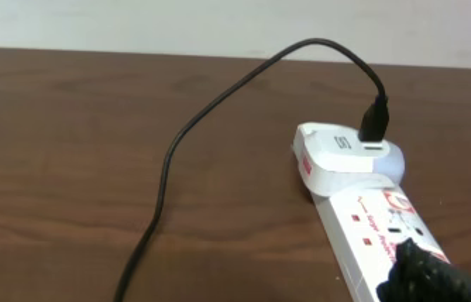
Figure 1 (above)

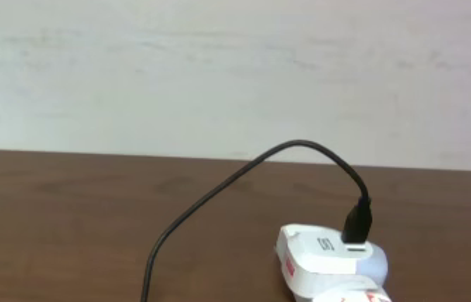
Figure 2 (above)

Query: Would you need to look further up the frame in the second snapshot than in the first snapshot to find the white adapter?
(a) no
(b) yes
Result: (a)
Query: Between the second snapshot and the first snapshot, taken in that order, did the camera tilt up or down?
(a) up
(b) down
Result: (b)
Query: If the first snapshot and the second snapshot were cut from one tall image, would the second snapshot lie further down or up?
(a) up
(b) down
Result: (a)
